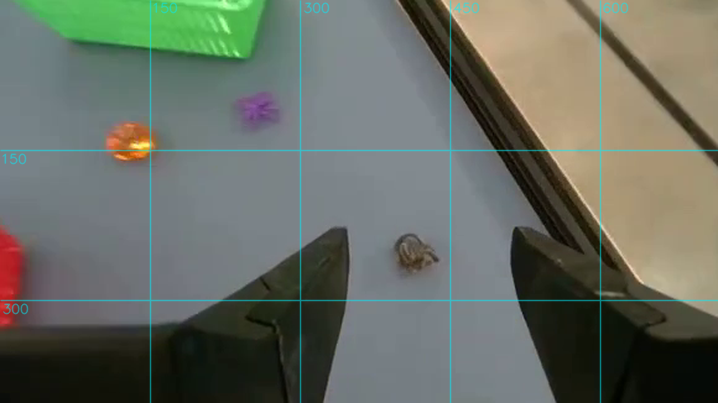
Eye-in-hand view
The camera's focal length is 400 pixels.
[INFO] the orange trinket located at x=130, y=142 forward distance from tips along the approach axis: 13.8 centimetres
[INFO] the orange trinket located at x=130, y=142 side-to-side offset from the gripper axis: 17.1 centimetres left
